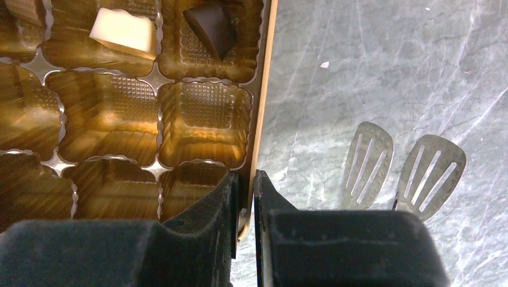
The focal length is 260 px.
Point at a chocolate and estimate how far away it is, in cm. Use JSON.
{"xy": [206, 17], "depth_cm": 13.4}
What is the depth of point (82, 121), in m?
0.15
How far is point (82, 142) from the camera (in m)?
0.14
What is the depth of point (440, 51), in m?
0.18
